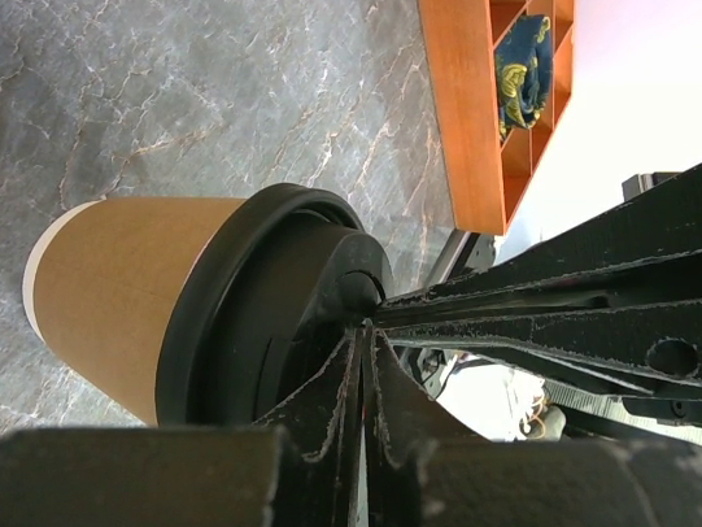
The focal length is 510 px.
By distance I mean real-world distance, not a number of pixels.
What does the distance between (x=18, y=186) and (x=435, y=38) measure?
29.7cm

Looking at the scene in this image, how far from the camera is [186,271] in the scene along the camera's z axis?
116mm

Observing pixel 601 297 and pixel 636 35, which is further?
pixel 636 35

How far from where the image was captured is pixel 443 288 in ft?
0.466

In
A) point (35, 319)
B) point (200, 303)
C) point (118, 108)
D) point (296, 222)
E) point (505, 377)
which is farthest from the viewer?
point (505, 377)

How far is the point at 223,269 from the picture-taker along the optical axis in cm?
11.1

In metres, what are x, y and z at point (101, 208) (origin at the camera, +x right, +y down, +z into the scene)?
(-0.079, -0.017, 0.164)

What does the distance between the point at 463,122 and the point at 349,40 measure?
0.142m

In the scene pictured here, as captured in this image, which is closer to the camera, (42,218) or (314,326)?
(314,326)

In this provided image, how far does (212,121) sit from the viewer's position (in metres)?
0.224

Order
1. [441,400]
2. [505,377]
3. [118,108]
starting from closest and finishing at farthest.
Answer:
[118,108]
[441,400]
[505,377]

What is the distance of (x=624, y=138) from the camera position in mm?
640

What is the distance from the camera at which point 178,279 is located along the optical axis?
0.382ft

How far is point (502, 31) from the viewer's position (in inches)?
14.67

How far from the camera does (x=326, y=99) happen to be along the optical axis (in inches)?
11.36

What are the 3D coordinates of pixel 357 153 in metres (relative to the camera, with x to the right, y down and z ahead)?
(0.004, -0.069, 0.325)

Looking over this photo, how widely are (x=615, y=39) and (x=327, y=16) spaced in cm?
43.7

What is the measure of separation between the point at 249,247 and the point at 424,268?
34.4 cm

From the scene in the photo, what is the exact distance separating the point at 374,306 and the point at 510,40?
0.315 m

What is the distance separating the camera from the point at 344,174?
317mm

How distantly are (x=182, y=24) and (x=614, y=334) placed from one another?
7.48 inches

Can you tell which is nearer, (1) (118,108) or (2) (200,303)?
(2) (200,303)

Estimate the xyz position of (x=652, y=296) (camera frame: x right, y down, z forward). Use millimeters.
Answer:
(73, 8, 120)
